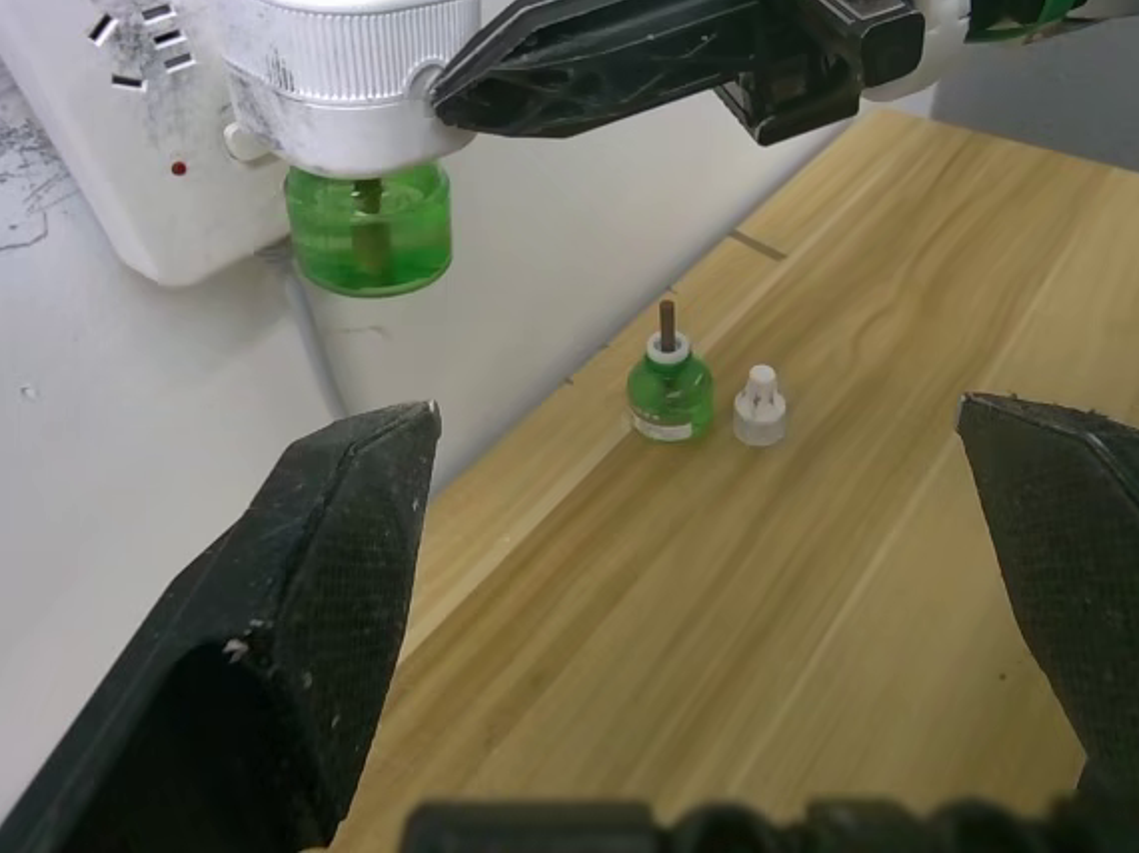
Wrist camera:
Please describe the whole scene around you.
Below me is a light wooden surface with a green bottle and a white cap standing near a pale wall. At the upper left, a white device with a small red dot has a green liquid container attached beneath it, and another black gripper reaches in to it from the right. My own two dark fingers are at the left and right sides of the view.
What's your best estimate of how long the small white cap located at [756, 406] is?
~4.3 centimeters
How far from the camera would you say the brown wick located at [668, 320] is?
~38.8 centimeters
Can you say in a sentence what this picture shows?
A wooden surface holds a little green bottle with a brown stick in its neck and a white cap next to it, while a black gripper finger touches a white device with a green liquid container fitted under it.
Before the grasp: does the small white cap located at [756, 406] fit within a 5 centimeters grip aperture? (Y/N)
Y
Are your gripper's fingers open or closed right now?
My gripper is open.
